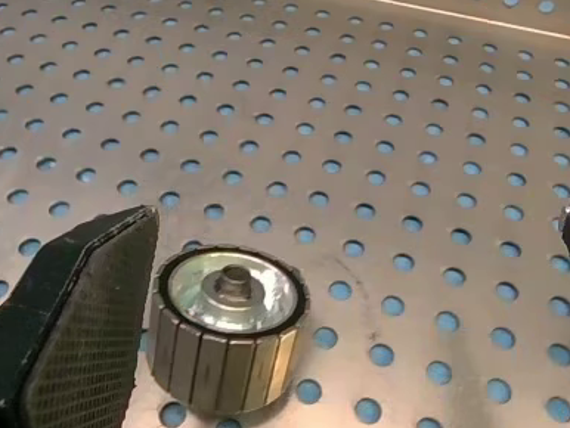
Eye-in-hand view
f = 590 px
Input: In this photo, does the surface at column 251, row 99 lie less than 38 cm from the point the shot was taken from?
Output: yes
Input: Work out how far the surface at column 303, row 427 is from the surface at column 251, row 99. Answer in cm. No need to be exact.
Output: 12
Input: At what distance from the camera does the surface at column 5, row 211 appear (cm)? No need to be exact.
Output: 18
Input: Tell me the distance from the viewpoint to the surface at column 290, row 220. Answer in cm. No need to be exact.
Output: 18
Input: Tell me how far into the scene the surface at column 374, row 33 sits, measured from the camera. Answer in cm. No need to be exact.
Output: 24
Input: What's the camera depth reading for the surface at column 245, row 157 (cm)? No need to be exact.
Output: 20
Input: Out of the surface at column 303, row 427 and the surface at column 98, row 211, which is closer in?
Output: surface at column 303, row 427
